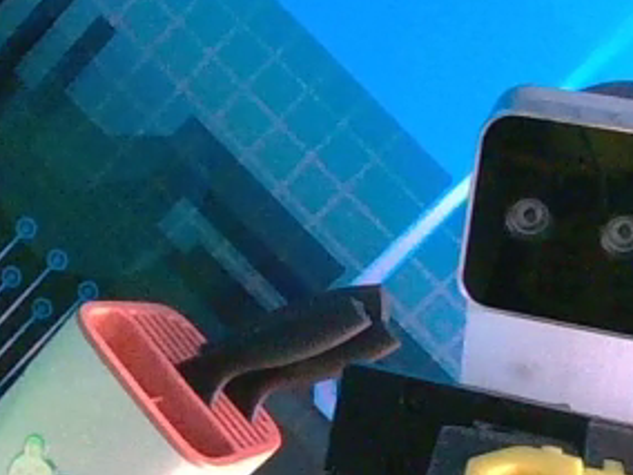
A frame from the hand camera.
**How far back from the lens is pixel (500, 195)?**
163 millimetres

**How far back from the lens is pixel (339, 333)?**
519 millimetres

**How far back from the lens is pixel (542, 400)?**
174 millimetres

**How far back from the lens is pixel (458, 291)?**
677 millimetres

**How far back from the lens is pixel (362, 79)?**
675 millimetres

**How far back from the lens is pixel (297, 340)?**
527 millimetres

